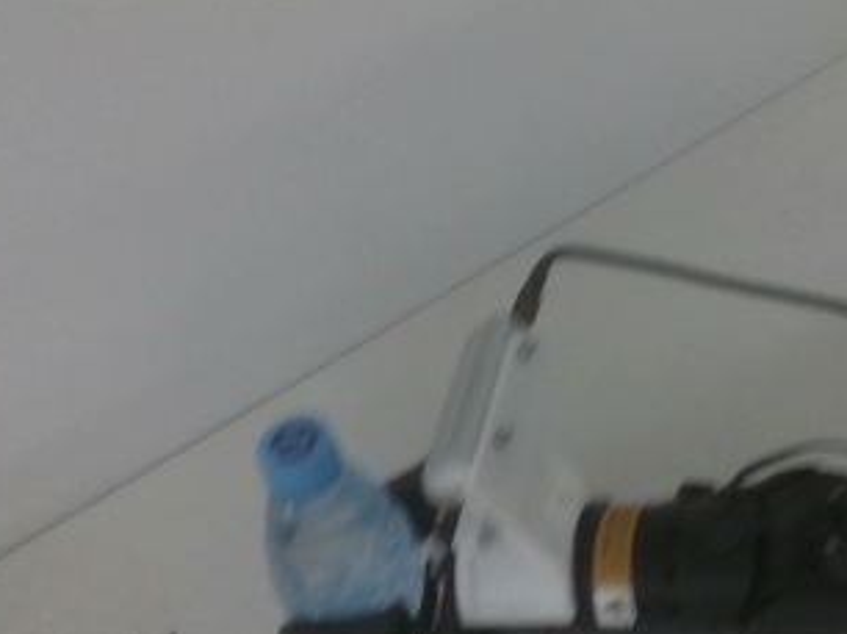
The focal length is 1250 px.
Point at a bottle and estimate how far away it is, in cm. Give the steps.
Location: (339, 538)
Endpoints: (267, 524), (402, 511)
Apparent span = √((402 − 267)² + (524 − 511)²) = 136 px
True span ≈ 5.3 cm
Depth = focal length × true span / apparent span = 1250 × 5.3 / 136 = 48.7 cm
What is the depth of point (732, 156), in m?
0.838
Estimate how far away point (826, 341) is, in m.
0.723
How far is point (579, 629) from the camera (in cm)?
48.4
